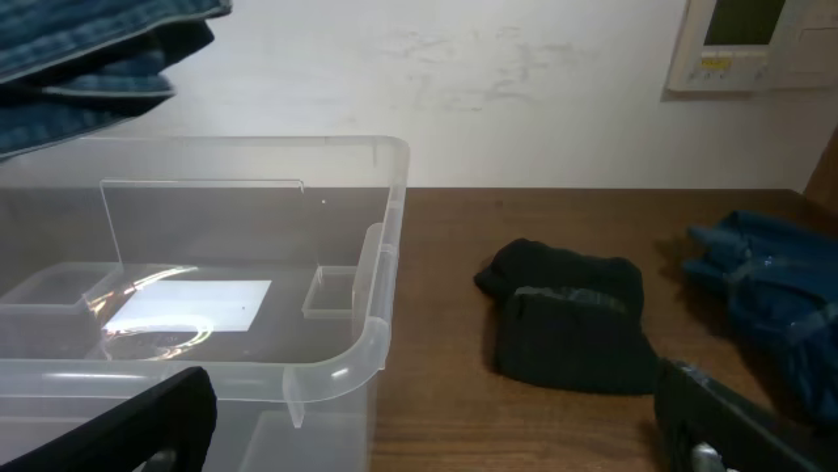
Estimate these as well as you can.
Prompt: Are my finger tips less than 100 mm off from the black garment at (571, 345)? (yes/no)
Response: no

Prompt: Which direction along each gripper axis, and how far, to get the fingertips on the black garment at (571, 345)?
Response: right: 112 mm / down: 130 mm / forward: 175 mm

